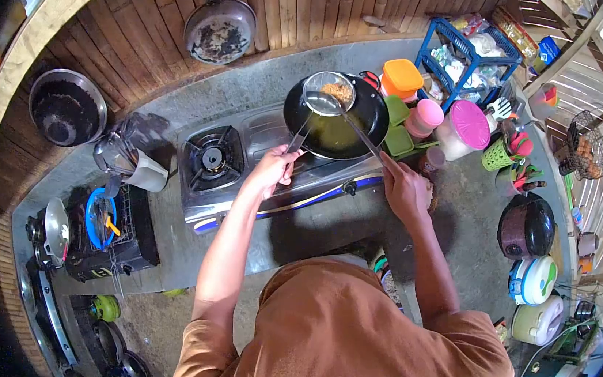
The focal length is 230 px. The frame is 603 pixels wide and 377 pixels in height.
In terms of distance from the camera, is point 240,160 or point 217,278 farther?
point 240,160

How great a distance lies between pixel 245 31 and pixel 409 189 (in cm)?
50.0

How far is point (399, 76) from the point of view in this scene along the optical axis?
71.9 cm

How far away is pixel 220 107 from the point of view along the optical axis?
77.9 centimetres

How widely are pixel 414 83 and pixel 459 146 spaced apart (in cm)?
30.8

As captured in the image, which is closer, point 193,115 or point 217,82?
point 217,82

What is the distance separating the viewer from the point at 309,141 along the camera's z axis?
2.369ft

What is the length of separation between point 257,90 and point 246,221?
56.2cm

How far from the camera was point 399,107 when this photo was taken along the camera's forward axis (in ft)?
2.509

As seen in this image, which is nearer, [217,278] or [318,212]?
[217,278]

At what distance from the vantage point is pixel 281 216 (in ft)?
2.599

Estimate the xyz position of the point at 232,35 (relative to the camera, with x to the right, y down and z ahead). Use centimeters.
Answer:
(-17.1, -35.4, 42.1)

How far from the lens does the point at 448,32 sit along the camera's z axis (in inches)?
20.58

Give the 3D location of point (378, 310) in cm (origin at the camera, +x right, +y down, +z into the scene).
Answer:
(11.9, 19.8, 30.7)

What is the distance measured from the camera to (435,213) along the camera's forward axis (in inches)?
30.85

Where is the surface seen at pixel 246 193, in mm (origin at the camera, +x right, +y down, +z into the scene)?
(-96, 9, 387)

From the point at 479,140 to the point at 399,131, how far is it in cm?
33.3

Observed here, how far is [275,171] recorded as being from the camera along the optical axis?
0.414m

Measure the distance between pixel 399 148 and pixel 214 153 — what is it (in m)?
0.666

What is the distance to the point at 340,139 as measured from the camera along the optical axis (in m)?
0.707

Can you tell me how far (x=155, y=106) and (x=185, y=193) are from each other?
33.1 centimetres
